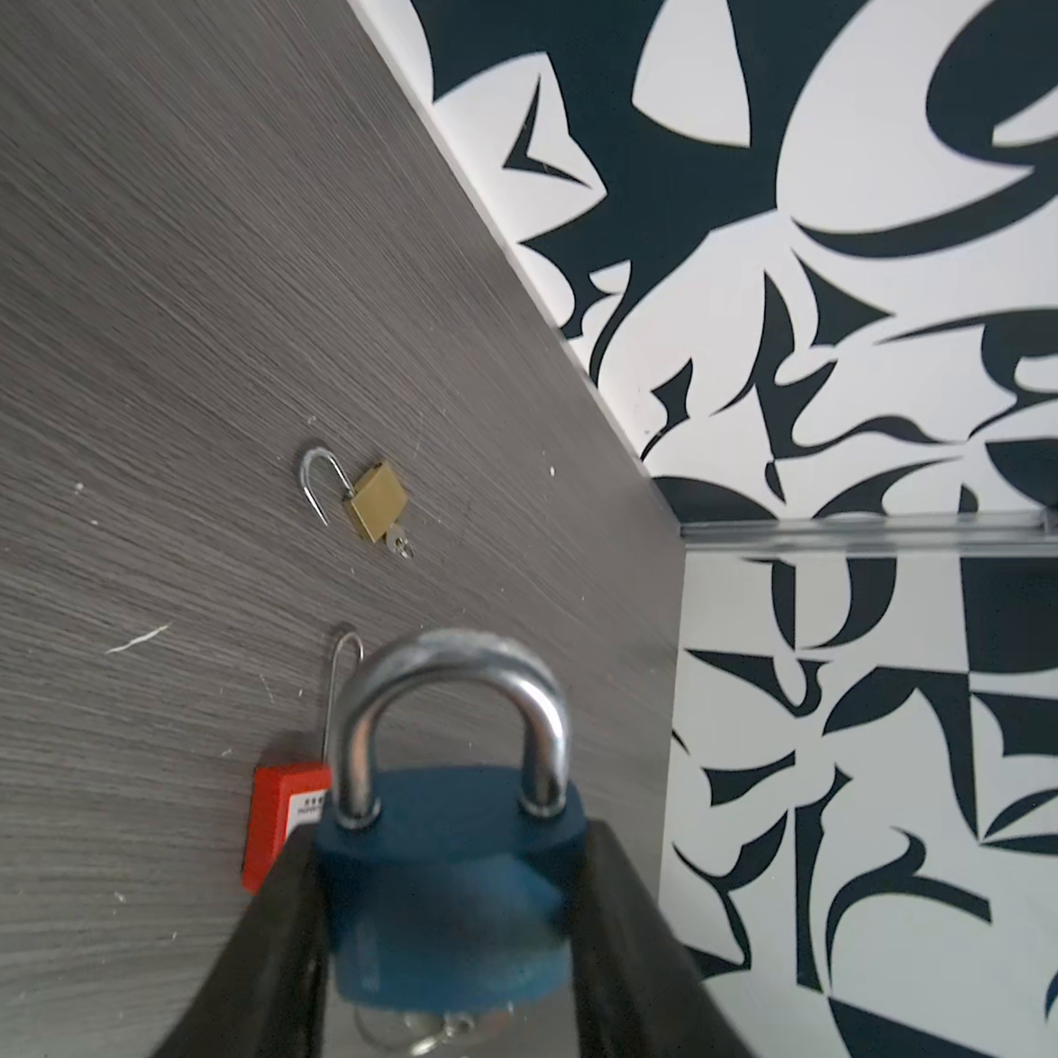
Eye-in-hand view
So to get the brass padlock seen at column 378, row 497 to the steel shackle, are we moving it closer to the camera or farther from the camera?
closer
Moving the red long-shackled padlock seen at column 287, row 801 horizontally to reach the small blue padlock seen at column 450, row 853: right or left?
right
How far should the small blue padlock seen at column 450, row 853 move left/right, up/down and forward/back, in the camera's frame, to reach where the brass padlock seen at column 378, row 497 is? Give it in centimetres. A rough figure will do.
4 centimeters left, 5 centimeters up, 24 centimeters forward
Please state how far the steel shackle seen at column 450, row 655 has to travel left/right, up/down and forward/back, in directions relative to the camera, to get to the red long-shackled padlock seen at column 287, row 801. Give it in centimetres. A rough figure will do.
7 centimeters left, 10 centimeters down, 18 centimeters forward
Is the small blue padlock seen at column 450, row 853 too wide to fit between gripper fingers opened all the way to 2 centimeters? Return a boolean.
true
